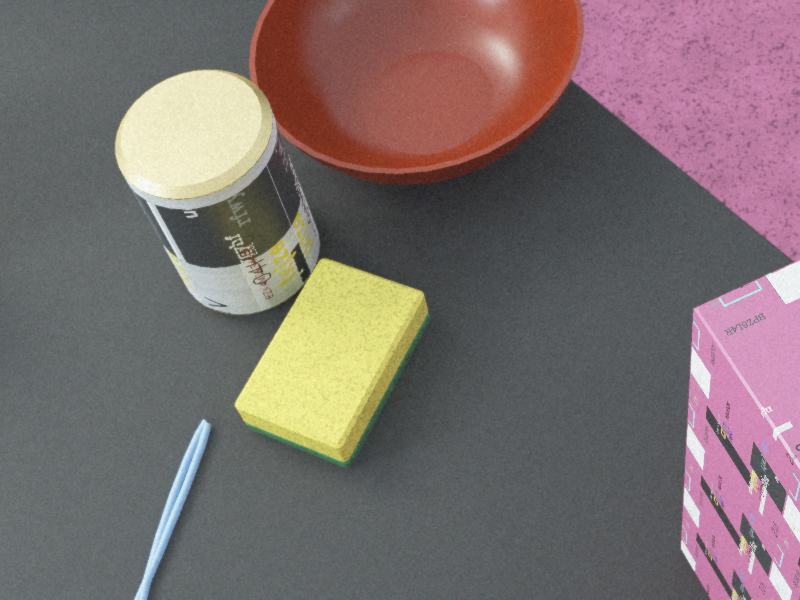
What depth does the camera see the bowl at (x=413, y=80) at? Approximately 28.9 in.
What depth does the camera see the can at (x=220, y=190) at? Approximately 23.1 in.
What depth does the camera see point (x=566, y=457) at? Approximately 24.0 in.
